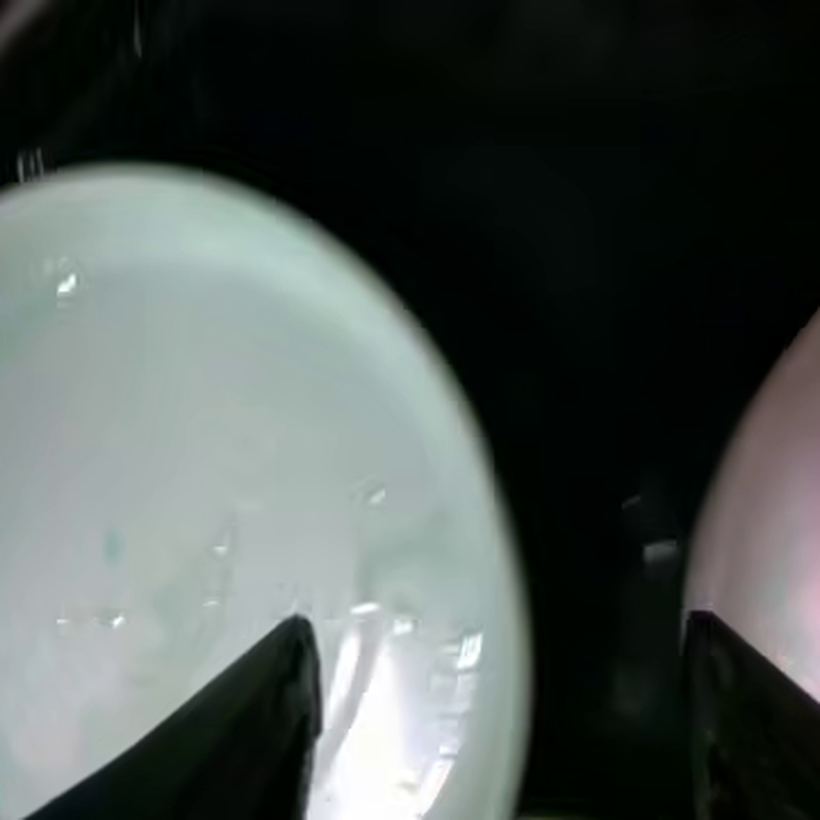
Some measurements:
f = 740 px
Input: how much do we shift the wrist sideways to center the fingers on the white plate at (142, 454)
Output: Close to 8.4 centimeters to the left.
Input: How far ahead of the fingertips is the white plate at (142, 454), measured along the gripper's pointing direction?
Output: 8.6 centimeters forward.
